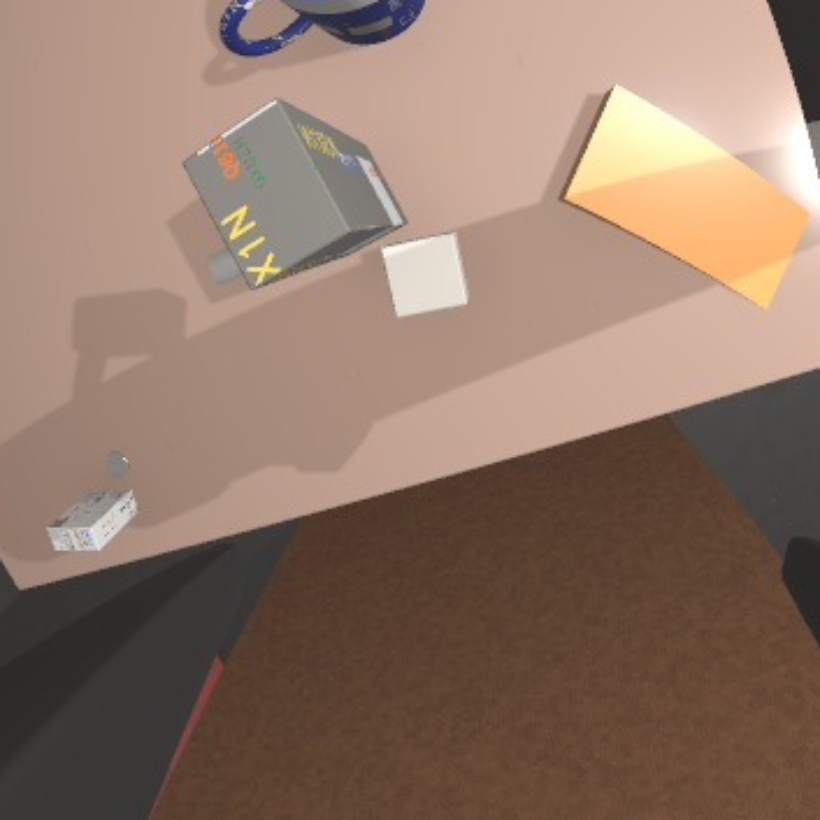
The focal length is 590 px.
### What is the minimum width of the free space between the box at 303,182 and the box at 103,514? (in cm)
26.1

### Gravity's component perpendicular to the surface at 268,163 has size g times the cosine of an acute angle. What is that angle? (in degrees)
0

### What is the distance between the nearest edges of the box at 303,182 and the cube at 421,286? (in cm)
0.6

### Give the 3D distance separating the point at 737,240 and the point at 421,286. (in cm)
20.3

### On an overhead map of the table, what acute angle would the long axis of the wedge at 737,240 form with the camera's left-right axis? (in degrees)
21

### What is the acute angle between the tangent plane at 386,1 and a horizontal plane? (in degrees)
86

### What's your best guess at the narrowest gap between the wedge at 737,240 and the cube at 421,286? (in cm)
6.6

